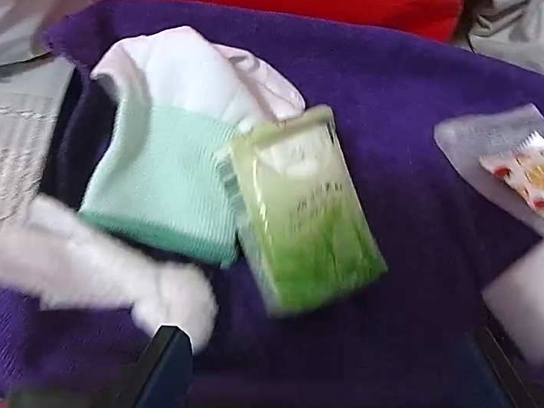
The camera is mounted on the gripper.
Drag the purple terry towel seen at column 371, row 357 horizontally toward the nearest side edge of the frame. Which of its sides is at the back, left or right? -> left
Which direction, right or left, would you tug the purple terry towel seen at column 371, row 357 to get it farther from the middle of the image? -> right
